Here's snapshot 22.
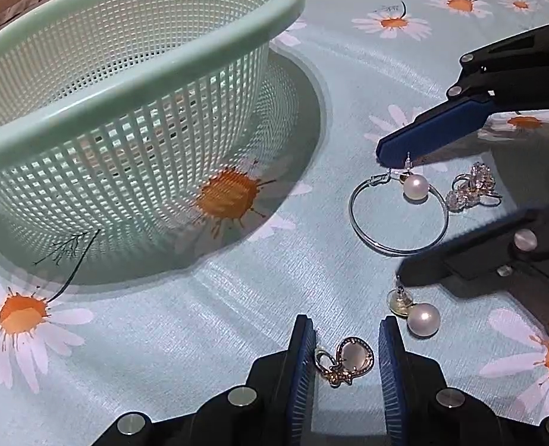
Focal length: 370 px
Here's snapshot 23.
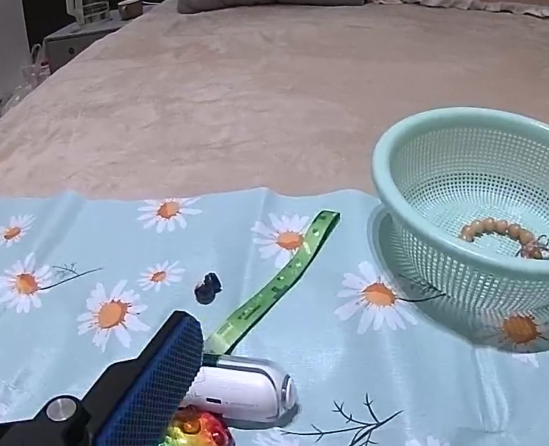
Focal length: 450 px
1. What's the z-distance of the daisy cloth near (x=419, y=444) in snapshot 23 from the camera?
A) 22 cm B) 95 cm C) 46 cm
A) 22 cm
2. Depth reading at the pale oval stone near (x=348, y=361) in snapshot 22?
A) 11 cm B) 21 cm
A) 11 cm
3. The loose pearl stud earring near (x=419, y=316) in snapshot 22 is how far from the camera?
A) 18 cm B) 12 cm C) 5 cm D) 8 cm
B) 12 cm
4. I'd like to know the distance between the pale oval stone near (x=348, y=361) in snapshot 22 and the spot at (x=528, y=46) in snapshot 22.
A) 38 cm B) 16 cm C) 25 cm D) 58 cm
B) 16 cm
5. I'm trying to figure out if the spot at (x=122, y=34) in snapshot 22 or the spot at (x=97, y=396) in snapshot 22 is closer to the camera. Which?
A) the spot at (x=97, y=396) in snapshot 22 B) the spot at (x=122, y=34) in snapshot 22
A) the spot at (x=97, y=396) in snapshot 22
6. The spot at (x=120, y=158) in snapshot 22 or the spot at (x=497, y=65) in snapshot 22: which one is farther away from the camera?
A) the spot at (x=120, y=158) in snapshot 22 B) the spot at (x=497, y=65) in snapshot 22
B) the spot at (x=497, y=65) in snapshot 22
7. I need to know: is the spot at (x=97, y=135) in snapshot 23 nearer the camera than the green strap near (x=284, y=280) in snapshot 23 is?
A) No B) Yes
A) No
